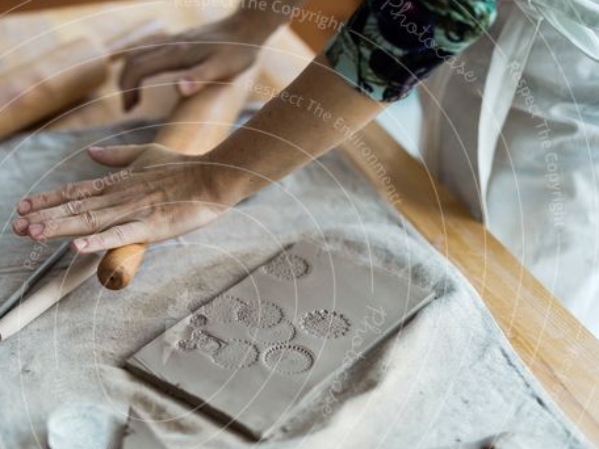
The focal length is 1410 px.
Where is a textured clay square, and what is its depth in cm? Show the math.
Position in the image: (279, 336)
Endpoints: (158, 386), (407, 281)
Span in pixels = √((407 − 158)² + (386 − 281)²) = 270 px
Actual span ≈ 22.4 cm
Distance from the camera = focal length × actual span ÷ span in pixels = 1410 × 22.4 ÷ 270 = 117.0 cm
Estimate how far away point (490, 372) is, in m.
1.166
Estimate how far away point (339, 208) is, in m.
1.350
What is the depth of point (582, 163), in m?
1.359
